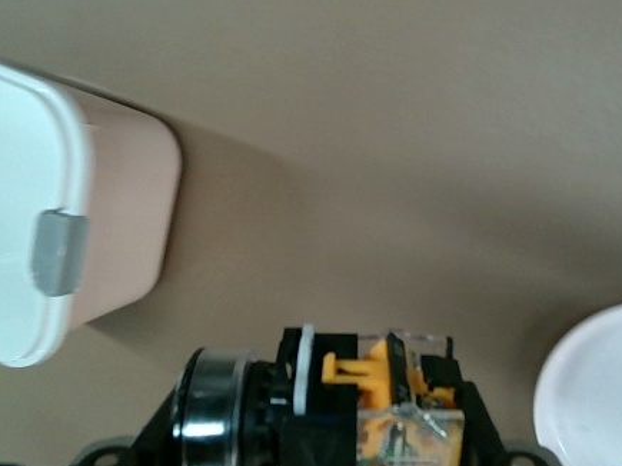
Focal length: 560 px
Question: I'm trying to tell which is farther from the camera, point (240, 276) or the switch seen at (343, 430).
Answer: Point (240, 276)

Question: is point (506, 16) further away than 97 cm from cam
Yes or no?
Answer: No

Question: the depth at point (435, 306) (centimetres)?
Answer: 46 cm

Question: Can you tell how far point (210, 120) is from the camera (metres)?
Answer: 0.54 m

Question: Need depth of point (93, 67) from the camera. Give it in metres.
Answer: 0.61 m

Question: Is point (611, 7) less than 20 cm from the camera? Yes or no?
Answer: No

